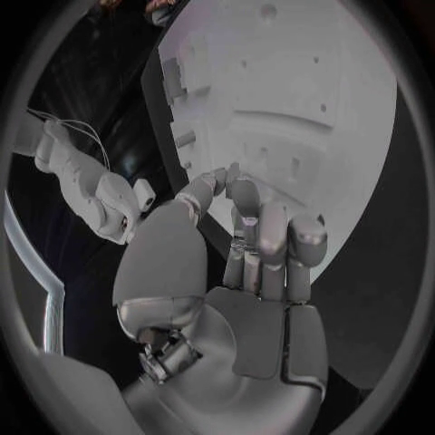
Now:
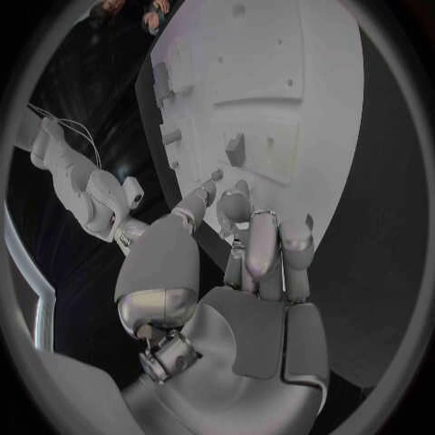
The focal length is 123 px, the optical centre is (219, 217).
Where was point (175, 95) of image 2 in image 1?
[188, 94]
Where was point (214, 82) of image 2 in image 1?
[235, 87]
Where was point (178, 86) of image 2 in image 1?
[191, 85]
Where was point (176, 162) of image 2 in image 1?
[188, 163]
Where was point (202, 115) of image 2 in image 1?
[219, 119]
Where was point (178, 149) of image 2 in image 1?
[191, 152]
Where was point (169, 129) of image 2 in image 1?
[182, 131]
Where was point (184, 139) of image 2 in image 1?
[198, 141]
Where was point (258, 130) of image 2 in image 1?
[284, 148]
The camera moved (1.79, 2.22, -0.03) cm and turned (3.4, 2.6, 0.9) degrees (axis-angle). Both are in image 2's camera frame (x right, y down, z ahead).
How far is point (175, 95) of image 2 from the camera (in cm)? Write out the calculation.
Same point in image 1: (188, 94)
Lens distortion: too large to triangulate
Depth ≈ 18.9 cm
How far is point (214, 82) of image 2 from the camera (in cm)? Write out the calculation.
Same point in image 1: (235, 87)
Lens distortion: too large to triangulate
Depth ≈ 11.9 cm
